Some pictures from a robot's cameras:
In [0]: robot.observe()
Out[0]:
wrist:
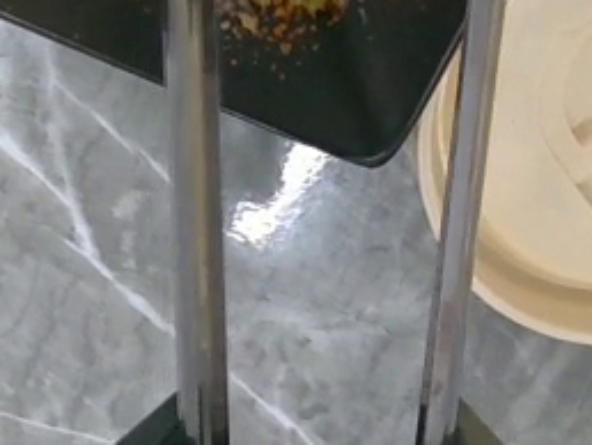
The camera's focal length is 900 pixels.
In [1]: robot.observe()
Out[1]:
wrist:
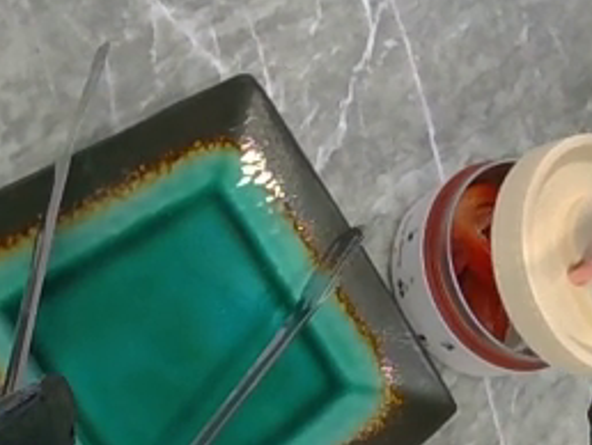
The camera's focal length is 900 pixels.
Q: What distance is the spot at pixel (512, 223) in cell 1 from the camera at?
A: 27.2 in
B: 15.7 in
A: B
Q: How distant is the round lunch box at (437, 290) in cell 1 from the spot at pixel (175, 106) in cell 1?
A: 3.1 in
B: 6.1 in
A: B
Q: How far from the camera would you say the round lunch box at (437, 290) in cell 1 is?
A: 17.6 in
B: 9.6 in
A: A
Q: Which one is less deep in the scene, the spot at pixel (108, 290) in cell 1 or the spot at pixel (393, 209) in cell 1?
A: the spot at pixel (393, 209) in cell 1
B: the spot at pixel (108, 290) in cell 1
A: B
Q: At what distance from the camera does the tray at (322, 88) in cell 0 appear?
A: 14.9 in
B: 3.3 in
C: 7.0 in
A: C
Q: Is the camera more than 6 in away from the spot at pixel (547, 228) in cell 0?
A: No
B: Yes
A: B
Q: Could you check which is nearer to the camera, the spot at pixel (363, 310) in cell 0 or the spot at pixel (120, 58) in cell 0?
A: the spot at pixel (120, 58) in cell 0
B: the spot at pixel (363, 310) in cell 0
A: A
